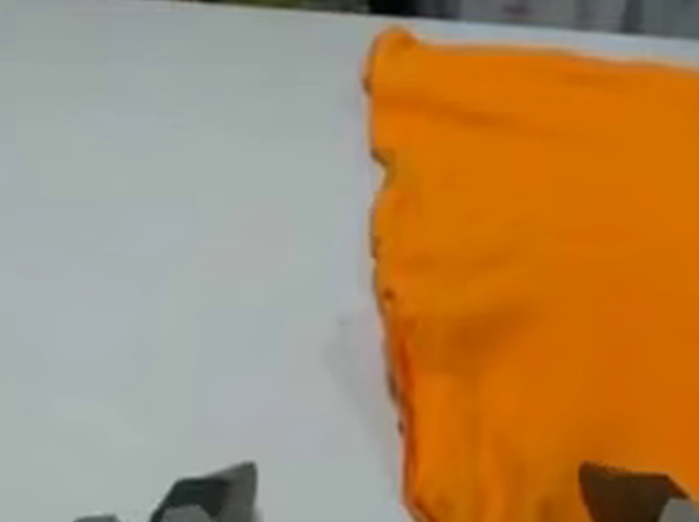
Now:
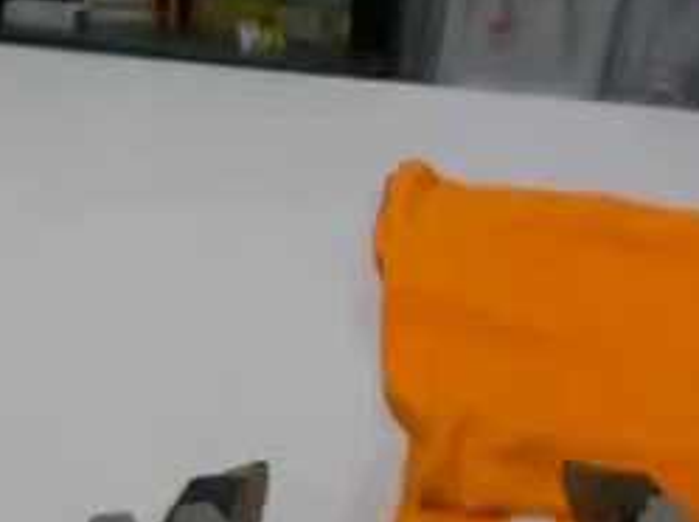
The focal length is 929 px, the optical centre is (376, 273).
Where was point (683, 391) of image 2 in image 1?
[662, 237]
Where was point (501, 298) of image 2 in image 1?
[494, 171]
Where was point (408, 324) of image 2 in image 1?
[407, 186]
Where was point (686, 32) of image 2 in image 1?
out of view
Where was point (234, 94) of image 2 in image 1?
[250, 27]
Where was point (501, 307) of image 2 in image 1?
[494, 177]
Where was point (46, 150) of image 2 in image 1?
[75, 66]
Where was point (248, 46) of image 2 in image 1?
hidden
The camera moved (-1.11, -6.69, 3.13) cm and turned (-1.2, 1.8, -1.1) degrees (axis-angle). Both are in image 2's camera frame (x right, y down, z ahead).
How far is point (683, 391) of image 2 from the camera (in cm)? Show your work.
Match in image 1: (662, 237)
Lens distortion: small
With the camera's turn undone = (662, 237) rotated by (1.2, -1.8, 1.1) degrees = (631, 223)
Parallax in y = 223 - 391 = -168 px
Pixels from centre = 223 - 273 = -50 px
Depth = (focal length · move down - pixels from centre · move ahead) / parallax = (929 · (-6.69) - (-50) · 3.13) / (-168) = (-6215.01 - (-156.5)) / (-168) = -6058.51 / (-168) = 36.1 cm
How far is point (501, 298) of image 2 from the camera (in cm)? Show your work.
Match in image 1: (494, 171)
Lens distortion: small
With the camera's turn undone = (494, 171) rotated by (1.2, -1.8, 1.1) degrees = (467, 154)
Parallax in y = 154 - 298 = -144 px
Pixels from centre = 154 - 273 = -119 px
Depth = (focal length · move down - pixels from centre · move ahead) / parallax = (929 · (-6.69) - (-119) · 3.13) / (-144) = (-6215.01 - (-372.47)) / (-144) = -5842.54 / (-144) = 40.6 cm
